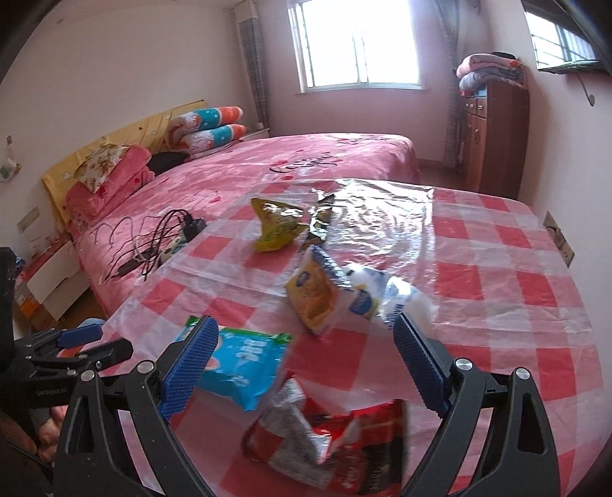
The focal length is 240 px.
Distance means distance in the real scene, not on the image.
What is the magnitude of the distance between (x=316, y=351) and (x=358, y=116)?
2.659m

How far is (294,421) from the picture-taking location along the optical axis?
0.103 m

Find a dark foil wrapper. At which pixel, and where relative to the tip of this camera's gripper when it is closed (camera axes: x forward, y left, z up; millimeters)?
[319,221], offset (193, -15, 80)

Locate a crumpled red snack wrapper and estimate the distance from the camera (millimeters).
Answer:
[344, 439], 93 millimeters

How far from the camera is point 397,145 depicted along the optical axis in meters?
1.150

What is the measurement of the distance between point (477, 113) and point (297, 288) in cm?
174.7

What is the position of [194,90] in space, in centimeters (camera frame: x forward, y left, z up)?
(191.1, 125.9, 179.7)

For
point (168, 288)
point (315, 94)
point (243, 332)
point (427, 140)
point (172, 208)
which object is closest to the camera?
point (243, 332)

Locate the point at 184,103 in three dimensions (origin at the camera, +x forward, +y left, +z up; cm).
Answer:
(187.0, 131.7, 159.2)

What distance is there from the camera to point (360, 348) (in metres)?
0.176

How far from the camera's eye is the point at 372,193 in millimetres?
406

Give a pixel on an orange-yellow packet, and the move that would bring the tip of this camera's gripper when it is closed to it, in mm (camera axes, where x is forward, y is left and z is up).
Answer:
[314, 294], offset (70, -4, 2)

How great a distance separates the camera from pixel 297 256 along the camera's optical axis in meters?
0.288

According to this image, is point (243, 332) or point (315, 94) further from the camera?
point (315, 94)

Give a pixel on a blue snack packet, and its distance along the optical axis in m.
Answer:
(244,363), 0.148 m

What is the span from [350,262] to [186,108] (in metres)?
2.603

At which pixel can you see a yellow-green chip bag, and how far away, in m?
(279, 226), 0.305 m

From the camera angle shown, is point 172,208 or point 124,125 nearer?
point 172,208

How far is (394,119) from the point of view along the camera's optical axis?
6.838 ft

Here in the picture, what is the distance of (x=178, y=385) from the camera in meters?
0.067

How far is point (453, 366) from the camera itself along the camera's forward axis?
65 mm

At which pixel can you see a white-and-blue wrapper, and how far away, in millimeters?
(382,294), 184 millimeters

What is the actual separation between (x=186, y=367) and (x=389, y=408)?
9.8cm
